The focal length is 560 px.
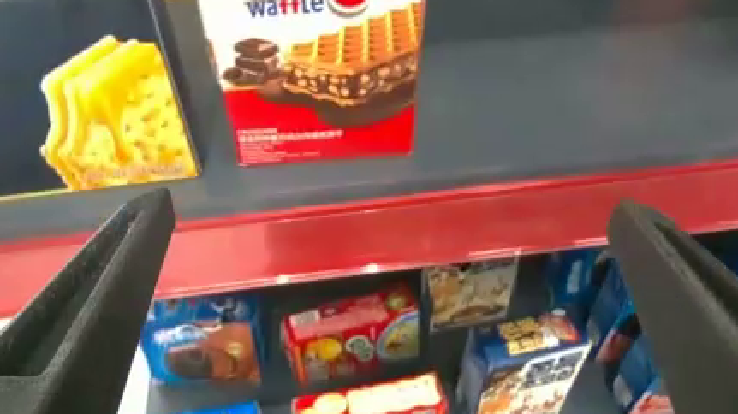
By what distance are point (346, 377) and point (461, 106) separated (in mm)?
375

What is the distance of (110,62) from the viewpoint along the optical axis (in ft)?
0.81

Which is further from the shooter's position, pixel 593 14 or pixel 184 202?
pixel 593 14

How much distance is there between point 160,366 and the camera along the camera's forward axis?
0.59 meters

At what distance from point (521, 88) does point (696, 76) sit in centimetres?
11.5

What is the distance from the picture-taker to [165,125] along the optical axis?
275mm

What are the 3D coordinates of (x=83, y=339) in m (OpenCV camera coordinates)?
(-0.044, 0.020, 0.082)

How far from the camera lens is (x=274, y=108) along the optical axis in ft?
0.92

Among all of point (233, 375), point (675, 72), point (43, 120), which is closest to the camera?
point (43, 120)

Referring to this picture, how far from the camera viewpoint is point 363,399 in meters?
0.52

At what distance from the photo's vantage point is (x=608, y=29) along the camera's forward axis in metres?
0.41

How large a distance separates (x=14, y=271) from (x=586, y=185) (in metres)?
0.29

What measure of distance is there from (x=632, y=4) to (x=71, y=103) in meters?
0.40

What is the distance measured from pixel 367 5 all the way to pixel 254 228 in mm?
118

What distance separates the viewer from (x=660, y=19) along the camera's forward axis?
423 mm

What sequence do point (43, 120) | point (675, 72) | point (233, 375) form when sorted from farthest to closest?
point (233, 375) > point (675, 72) > point (43, 120)

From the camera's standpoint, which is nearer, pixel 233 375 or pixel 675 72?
pixel 675 72

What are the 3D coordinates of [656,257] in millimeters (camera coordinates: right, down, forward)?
(55, 10, 108)

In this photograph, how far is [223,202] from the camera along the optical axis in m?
0.28

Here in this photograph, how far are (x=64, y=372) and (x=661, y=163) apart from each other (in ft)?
1.01

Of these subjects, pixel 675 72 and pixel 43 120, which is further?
pixel 675 72

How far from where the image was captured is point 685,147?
1.042ft

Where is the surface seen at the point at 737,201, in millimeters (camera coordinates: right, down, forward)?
(203, -3, 317)
